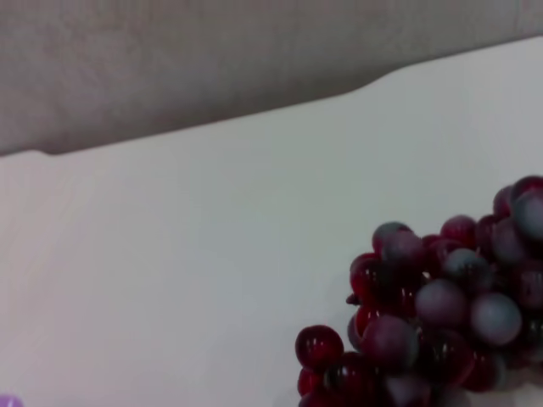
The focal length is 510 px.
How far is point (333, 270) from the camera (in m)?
0.291
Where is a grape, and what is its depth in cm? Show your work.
Location: (496, 318)
Opposite edges: (496, 292), (496, 345)
Apparent span = 345 - 292 = 53 px
Actual span ≈ 1.9 cm
Distance from the camera = focal length · actual span / apparent span = 510 · 1.9 / 53 = 18.3 cm
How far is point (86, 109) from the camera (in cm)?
53.1
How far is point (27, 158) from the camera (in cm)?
56.6
